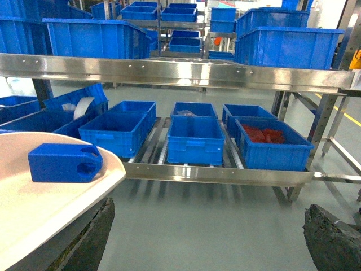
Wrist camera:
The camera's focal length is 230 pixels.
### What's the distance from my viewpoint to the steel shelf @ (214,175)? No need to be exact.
128 centimetres.

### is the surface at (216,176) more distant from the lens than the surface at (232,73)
Yes.

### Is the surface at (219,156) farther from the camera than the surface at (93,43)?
Yes.

